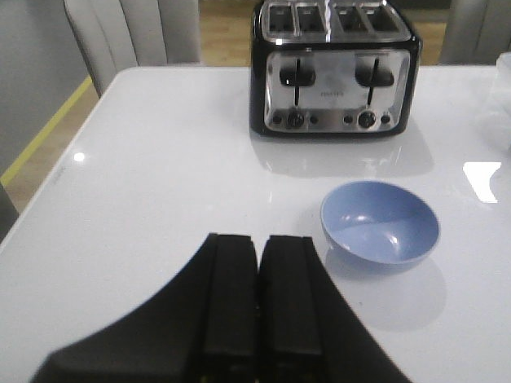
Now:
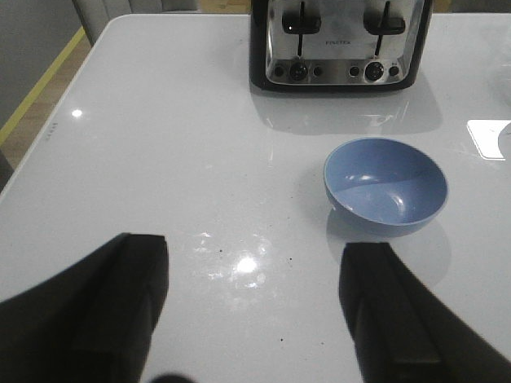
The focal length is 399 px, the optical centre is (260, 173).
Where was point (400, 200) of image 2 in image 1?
[395, 240]
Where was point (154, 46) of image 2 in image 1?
[160, 96]
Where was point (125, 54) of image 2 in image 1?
[132, 103]
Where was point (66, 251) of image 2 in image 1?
[70, 291]
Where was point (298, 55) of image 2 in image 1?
[295, 105]
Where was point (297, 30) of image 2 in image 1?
[294, 83]
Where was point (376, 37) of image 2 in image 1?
[368, 89]
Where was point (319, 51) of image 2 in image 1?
[314, 102]
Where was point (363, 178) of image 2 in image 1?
[358, 218]
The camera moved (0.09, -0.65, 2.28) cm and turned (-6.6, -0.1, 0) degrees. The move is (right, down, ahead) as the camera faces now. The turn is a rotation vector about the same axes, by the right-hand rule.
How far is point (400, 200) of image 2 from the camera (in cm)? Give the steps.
Same point in image 1: (395, 240)
Lens distortion: small
With the camera's turn undone = (395, 240) rotated by (6.6, 0.1, 0) degrees = (394, 193)
Disparity in y = 193 - 200 = -7 px, too small to triangulate
Depth by eye ≈ 48.8 cm
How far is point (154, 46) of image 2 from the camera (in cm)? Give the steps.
Same point in image 1: (160, 96)
Lens distortion: small
With the camera's turn undone = (160, 96) rotated by (6.6, 0.1, 0) degrees = (158, 47)
Disparity in x = 158 - 154 = 4 px, too small to triangulate
Depth by eye ≈ 76.9 cm
